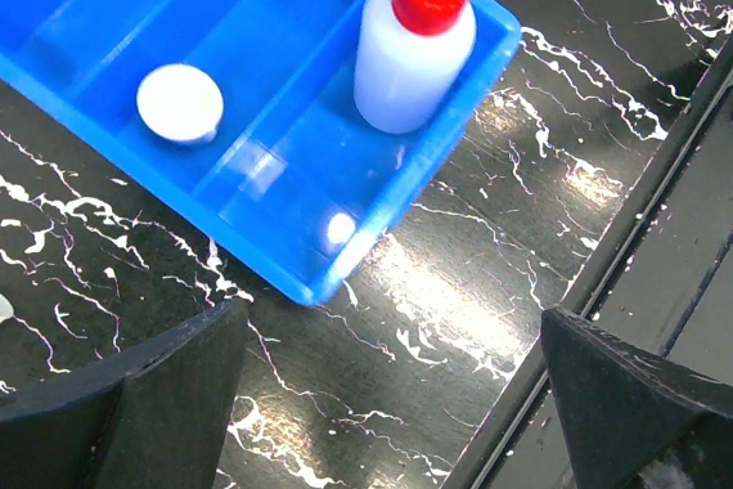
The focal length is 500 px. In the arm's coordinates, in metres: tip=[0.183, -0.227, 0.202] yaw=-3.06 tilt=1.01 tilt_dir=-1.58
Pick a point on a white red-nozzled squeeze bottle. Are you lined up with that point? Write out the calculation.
White red-nozzled squeeze bottle: pixel (408, 48)
Going straight down, the gripper lands at: (359, 318)
Gap right in the picture ≈ 0.015 m
Gap up in the picture ≈ 0.130 m
Picture right, in the arm's axes = (cos(yaw), sin(yaw)) = (cos(-3.06), sin(-3.06)) = (-0.997, -0.082)
Picture up, in the arm's axes = (-sin(yaw), cos(yaw)) = (0.082, -0.997)
Move = gap right × picture right + gap up × picture up = 0.015 × (-0.997, -0.082) + 0.130 × (0.082, -0.997) = (-0.004, -0.131) m
Target = tip + move = (0.183, -0.227) + (-0.004, -0.131) = (0.179, -0.358) m
Distance to move = √((-0.004)² + (-0.131)²) = 0.131 m
Lined up (within 0.02 m)? 0.131 ≥ 0.02, so no
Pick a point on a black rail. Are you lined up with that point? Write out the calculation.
Black rail: pixel (659, 234)
Going straight down, the gripper lands at: (359, 318)
Gap right in the picture ≈ 0.222 m
Gap up in the picture ≈ 0.064 m
Picture right, in the arm's axes = (cos(yaw), sin(yaw)) = (cos(-3.06), sin(-3.06)) = (-0.997, -0.082)
Picture up, in the arm's axes = (-sin(yaw), cos(yaw)) = (0.082, -0.997)
Move = gap right × picture right + gap up × picture up = 0.222 × (-0.997, -0.082) + 0.064 × (0.082, -0.997) = (-0.216, -0.082) m
Target = tip + move = (0.183, -0.227) + (-0.216, -0.082) = (-0.033, -0.309) m
Distance to move = √((-0.216)² + (-0.082)²) = 0.231 m
Lined up (within 0.02 m)? 0.231 ≥ 0.02, so no
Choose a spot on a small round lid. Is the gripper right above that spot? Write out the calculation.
Small round lid: pixel (180, 102)
Going straight down, the gripper lands at: (359, 318)
Gap right in the picture ≈ -0.111 m
Gap up in the picture ≈ 0.126 m
Picture right, in the arm's axes = (cos(yaw), sin(yaw)) = (cos(-3.06), sin(-3.06)) = (-0.997, -0.082)
Picture up, in the arm's axes = (-sin(yaw), cos(yaw)) = (0.082, -0.997)
Move = gap right × picture right + gap up × picture up = -0.111 × (-0.997, -0.082) + 0.126 × (0.082, -0.997) = (0.121, -0.117) m
Target = tip + move = (0.183, -0.227) + (0.121, -0.117) = (0.304, -0.344) m
Distance to move = √(0.121² + (-0.117)²) = 0.168 m
Lined up (within 0.02 m)? 0.168 ≥ 0.02, so no
